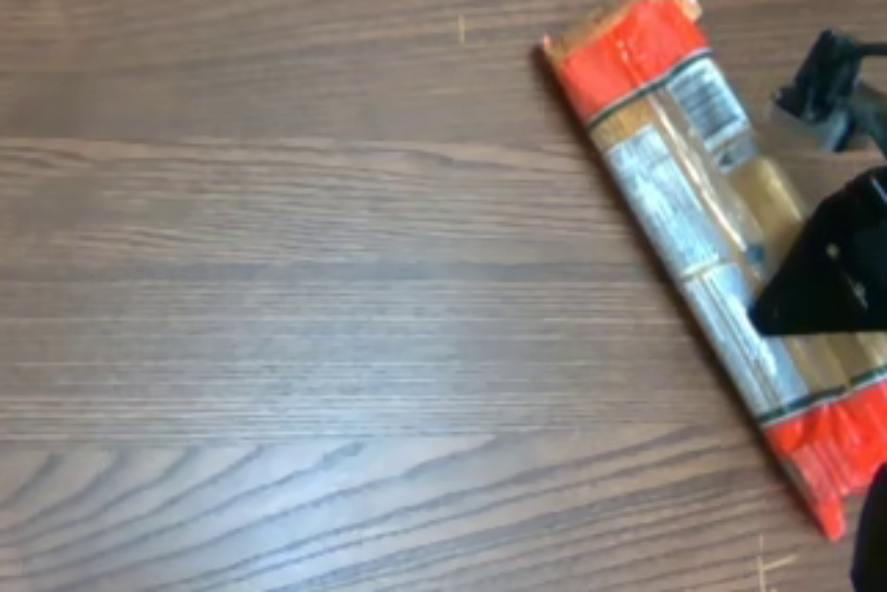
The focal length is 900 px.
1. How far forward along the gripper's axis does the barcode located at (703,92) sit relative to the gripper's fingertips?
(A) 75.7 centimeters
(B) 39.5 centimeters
B
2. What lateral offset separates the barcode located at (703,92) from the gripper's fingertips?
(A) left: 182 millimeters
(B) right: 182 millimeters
B
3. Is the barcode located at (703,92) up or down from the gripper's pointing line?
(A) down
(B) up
A
